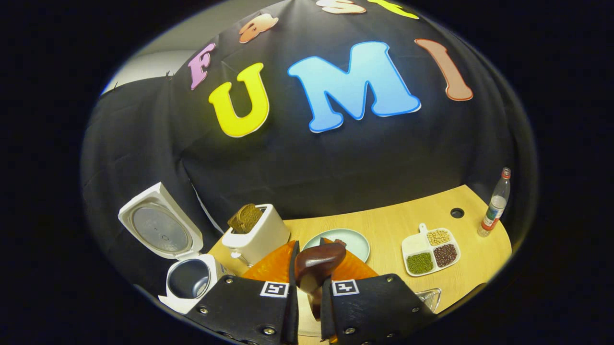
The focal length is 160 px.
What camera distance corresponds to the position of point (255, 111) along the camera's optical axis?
46.7 centimetres

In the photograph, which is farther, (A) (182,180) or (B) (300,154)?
(A) (182,180)

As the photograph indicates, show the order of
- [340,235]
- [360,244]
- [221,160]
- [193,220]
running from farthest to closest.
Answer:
[193,220] > [221,160] > [340,235] > [360,244]

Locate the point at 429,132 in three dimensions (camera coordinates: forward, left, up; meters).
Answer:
(0.328, -0.352, 0.144)

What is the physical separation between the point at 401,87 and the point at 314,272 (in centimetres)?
47.9

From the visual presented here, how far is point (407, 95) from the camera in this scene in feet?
0.993

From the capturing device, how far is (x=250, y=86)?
1.415 feet

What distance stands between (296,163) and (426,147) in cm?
42.9

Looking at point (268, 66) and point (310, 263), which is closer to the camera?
point (310, 263)

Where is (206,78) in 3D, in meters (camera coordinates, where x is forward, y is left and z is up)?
(0.454, 0.484, 0.519)

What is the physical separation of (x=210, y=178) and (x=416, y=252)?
885 mm

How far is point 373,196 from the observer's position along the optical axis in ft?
1.579

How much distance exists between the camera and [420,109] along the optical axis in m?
0.307

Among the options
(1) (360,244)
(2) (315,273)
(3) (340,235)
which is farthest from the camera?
(3) (340,235)

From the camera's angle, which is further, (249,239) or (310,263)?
(249,239)

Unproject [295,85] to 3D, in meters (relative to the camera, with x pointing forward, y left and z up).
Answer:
(0.395, 0.040, 0.317)

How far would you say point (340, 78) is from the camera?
0.344 meters

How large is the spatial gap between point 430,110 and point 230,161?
749 millimetres

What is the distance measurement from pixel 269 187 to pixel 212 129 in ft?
1.252

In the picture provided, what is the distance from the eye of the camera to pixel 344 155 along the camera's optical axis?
0.449 meters

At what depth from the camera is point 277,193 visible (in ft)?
1.936

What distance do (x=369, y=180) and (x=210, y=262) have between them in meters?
0.527

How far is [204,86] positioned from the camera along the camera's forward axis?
47.3cm
